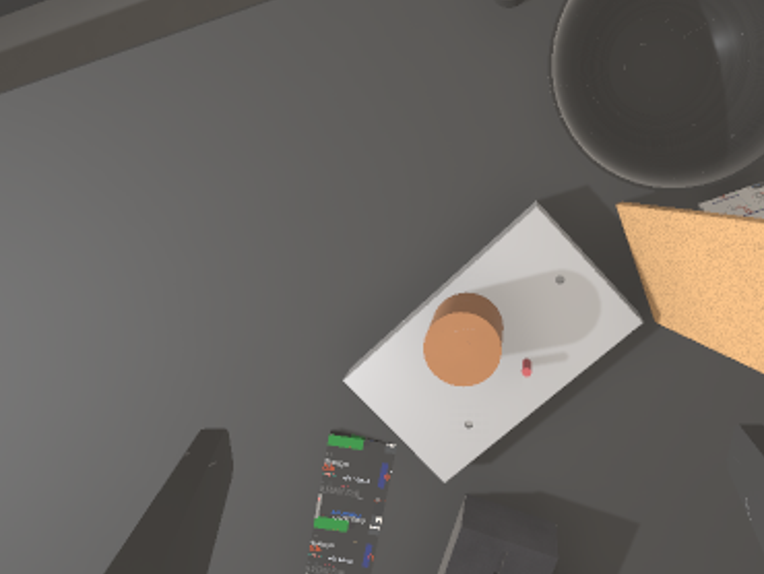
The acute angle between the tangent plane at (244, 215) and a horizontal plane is 0 degrees.
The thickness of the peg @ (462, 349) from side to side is 2 in.
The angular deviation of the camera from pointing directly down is 18 degrees.
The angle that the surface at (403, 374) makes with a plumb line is 90 degrees.
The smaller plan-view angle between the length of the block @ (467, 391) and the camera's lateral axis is 45 degrees.
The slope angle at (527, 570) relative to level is 0 degrees.
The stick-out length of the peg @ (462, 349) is 2 in.
